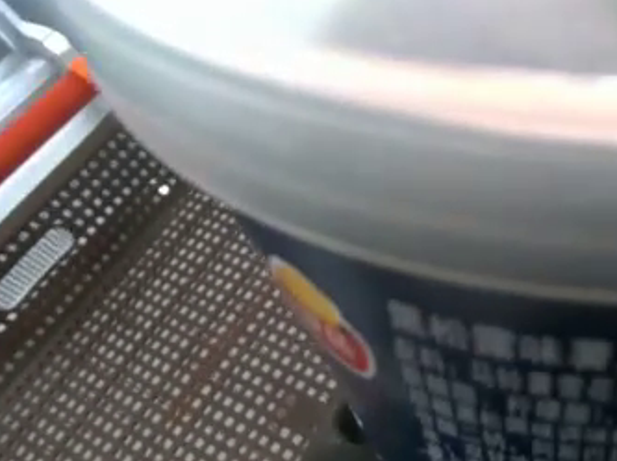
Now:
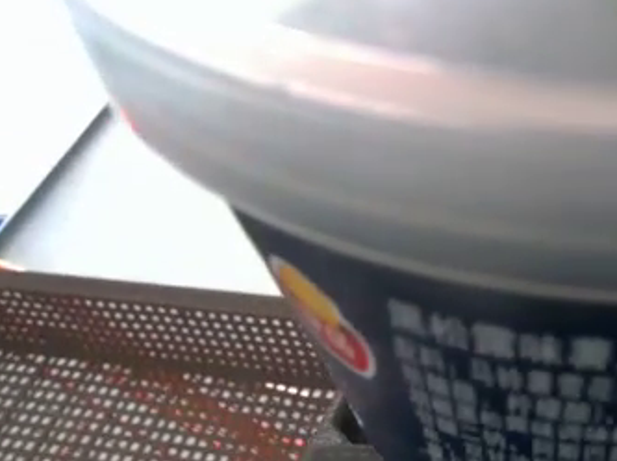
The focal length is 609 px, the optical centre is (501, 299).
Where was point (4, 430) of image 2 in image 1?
[212, 268]
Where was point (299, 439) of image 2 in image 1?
hidden
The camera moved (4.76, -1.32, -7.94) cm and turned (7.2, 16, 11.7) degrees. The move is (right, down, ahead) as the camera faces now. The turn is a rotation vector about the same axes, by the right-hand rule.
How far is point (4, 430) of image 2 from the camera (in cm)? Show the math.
In image 1: (212, 268)
Lens distortion: too large to triangulate
Depth ≈ 46.0 cm
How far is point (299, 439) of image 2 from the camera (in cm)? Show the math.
In image 1: hidden, so can't triangulate
Depth ≈ 46.3 cm
